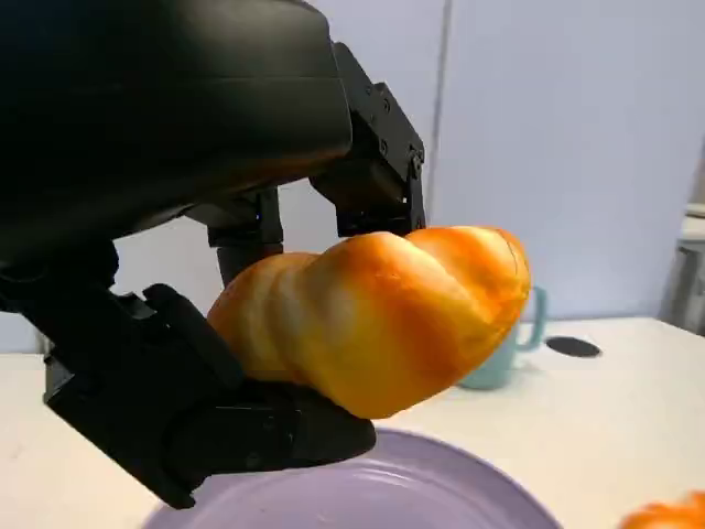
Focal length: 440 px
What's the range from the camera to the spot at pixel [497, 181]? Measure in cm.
Approx. 43.6 cm
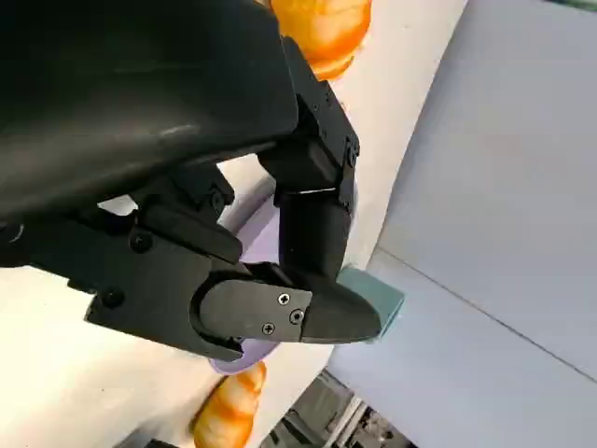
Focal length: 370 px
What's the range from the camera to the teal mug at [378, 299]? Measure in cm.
Approx. 47.8 cm
